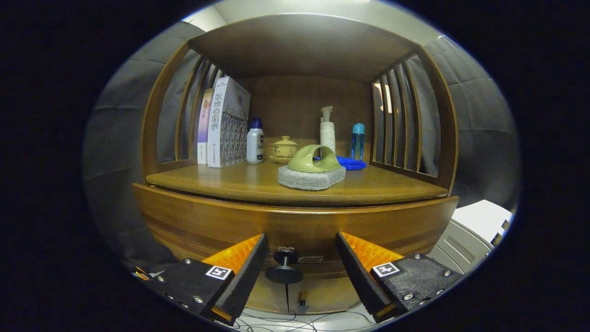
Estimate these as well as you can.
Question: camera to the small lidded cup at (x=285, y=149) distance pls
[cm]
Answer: 37.5 cm

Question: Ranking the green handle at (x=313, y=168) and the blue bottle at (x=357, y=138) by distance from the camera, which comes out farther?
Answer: the blue bottle

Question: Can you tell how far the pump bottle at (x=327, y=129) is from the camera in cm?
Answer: 40.4 cm

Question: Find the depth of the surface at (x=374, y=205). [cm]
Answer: 16.3 cm

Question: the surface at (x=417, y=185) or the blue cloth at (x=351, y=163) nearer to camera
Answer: the surface at (x=417, y=185)

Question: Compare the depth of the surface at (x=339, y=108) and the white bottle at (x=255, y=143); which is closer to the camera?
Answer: the white bottle at (x=255, y=143)

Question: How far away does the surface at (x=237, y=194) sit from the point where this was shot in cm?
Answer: 16.4 cm

